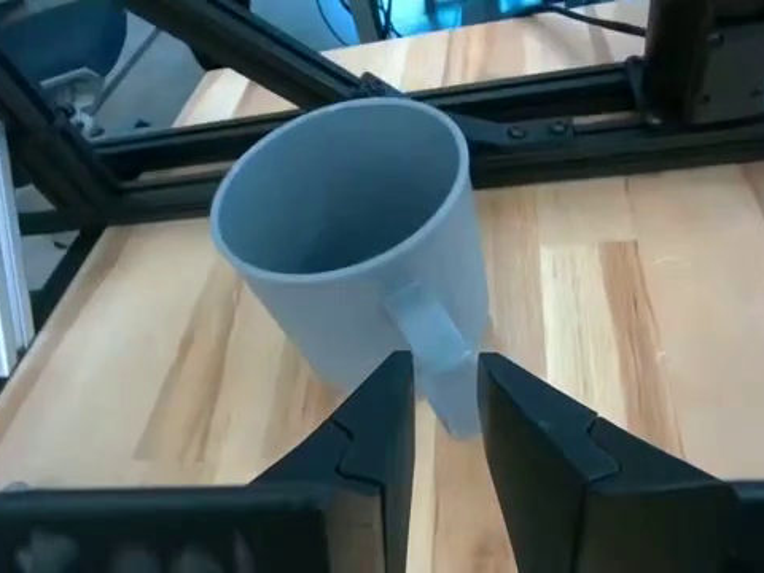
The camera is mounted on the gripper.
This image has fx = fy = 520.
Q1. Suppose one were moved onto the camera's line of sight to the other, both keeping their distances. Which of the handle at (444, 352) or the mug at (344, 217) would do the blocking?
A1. the handle

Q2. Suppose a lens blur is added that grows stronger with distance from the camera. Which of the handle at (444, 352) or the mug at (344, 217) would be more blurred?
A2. the mug

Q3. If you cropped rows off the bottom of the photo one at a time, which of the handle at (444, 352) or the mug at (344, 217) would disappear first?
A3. the handle

